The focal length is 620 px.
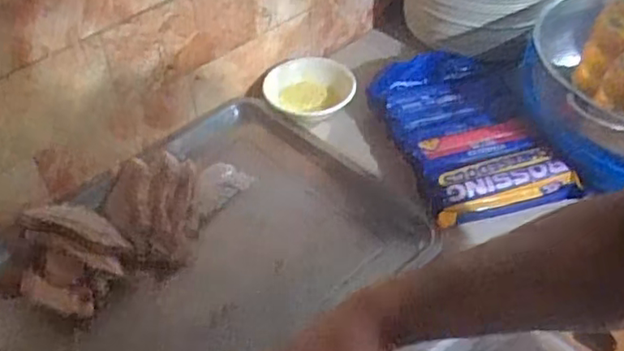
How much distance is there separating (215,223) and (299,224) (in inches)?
3.58

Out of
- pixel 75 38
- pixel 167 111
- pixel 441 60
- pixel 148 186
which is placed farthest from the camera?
pixel 441 60

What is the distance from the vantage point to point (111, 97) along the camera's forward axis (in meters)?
0.685

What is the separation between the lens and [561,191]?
0.681 metres

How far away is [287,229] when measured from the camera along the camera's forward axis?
0.667 m

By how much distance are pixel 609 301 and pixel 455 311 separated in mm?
106

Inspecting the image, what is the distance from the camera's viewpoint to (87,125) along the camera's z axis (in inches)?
26.71

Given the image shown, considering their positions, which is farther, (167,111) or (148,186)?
(167,111)

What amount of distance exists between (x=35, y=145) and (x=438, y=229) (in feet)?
1.405

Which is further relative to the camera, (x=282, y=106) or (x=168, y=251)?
(x=282, y=106)

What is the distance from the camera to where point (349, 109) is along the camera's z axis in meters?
0.783

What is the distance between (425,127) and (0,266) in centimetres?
49.1

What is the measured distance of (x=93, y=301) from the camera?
23.92 inches

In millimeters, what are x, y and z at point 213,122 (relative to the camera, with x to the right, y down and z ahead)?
(-123, -66, 767)

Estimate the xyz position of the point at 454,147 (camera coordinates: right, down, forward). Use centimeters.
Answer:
(15.9, -3.2, 71.2)

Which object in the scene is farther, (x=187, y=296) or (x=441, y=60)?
(x=441, y=60)

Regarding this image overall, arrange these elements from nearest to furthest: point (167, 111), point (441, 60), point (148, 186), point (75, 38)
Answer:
point (75, 38) → point (148, 186) → point (167, 111) → point (441, 60)

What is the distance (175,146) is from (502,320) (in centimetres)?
42.3

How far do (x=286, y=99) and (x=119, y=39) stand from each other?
0.227m

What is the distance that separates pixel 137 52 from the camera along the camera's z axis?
26.38 inches

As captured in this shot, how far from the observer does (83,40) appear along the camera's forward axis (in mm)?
615

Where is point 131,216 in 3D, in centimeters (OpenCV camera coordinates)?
(-19.1, 4.3, 65.2)

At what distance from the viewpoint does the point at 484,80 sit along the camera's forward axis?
2.619ft
